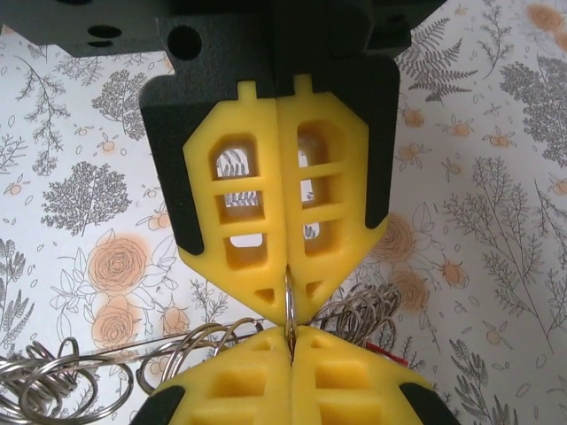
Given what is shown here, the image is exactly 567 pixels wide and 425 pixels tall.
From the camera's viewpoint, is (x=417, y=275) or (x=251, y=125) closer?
(x=251, y=125)

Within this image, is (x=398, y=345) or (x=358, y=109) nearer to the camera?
(x=358, y=109)

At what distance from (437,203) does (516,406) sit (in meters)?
0.15

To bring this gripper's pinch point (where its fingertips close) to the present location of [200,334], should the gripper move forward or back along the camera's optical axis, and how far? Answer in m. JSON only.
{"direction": "forward", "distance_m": 0.122}

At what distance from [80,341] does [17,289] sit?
0.190ft

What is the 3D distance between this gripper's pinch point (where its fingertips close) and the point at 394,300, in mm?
166

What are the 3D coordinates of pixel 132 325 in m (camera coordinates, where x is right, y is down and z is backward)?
(-0.100, 0.074, -0.224)

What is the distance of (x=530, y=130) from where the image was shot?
310 millimetres

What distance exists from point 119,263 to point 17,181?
0.349 ft

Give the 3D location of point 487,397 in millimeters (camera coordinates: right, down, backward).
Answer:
(131, 120, -222)

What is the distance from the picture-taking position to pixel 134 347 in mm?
219

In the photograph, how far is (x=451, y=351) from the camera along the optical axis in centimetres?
23.2

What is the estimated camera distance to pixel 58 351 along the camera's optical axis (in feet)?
0.71

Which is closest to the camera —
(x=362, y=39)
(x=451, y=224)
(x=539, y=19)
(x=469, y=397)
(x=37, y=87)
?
(x=362, y=39)

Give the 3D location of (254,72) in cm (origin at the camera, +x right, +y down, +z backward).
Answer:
(-0.6, -2.8, -6.8)

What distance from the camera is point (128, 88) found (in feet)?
0.98

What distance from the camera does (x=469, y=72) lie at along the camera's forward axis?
13.15 inches

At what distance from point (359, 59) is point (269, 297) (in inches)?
2.45

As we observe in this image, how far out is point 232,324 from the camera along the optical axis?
8.80 inches

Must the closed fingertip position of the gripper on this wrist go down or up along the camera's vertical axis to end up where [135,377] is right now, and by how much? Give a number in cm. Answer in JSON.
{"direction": "down", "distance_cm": 6.7}

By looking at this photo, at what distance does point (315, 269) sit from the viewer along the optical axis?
90 millimetres

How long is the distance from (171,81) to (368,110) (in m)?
0.04

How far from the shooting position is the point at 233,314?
231mm

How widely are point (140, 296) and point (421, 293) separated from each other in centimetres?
19.5

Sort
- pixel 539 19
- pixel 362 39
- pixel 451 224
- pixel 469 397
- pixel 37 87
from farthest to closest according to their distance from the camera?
pixel 539 19 → pixel 37 87 → pixel 451 224 → pixel 469 397 → pixel 362 39

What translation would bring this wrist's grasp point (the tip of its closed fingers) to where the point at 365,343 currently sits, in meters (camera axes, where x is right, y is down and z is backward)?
(0.050, 0.049, -0.128)

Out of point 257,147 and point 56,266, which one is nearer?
point 257,147
